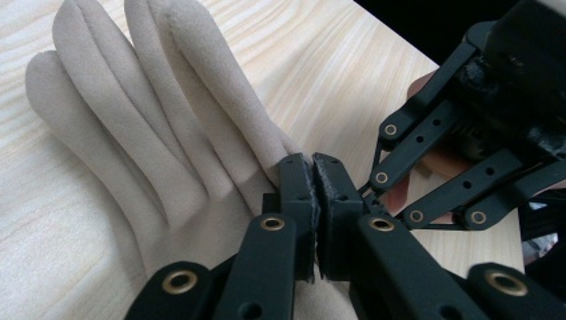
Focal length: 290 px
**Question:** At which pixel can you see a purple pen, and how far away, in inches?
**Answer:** This photo doesn't show any purple pen.

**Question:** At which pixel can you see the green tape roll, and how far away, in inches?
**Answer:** I don't see a green tape roll.

**Question:** Depth to pixel x=86, y=216, please.
**Answer:** Around 4.7in.

**Question:** Could you estimate how far the top glove seen at x=152, y=127 is from the camera?
**Answer:** Around 4.7in.

